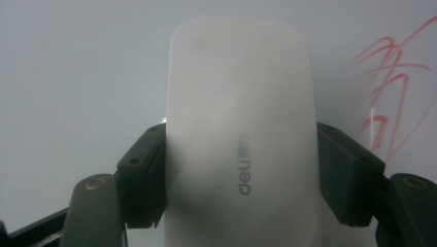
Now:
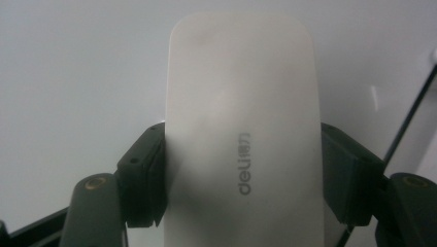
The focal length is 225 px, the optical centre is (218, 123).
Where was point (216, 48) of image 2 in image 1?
[282, 98]
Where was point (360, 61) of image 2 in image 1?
[418, 123]
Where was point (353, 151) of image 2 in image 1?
on the gripper
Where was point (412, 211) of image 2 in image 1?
on the gripper
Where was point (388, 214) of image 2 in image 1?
on the gripper
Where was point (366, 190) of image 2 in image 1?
on the gripper
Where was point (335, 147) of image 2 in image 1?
on the gripper
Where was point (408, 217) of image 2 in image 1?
on the gripper
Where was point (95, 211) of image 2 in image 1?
on the gripper
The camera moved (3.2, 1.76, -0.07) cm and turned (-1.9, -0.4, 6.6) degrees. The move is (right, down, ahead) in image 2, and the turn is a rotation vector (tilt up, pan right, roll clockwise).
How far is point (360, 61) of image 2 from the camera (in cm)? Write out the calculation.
Same point in image 1: (418, 123)
Lens distortion: small
Corrected for the turn = (418, 123) rotated by (1.9, 0.4, -6.6) degrees = (420, 92)
Parallax in x = 420 - 360 = 60 px
Pixels from centre = 420 - 218 = 202 px
Depth = (focal length · move right - pixels from centre · move ahead) / parallax = (225 · 3.2 - 202 · (-0.07)) / 60 = (720 - (-14.14)) / 60 = 734.14 / 60 = 12.2 cm
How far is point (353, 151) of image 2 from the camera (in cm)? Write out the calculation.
Same point in image 1: it moves with the camera, so can't triangulate
Depth by eye ≈ 7.3 cm
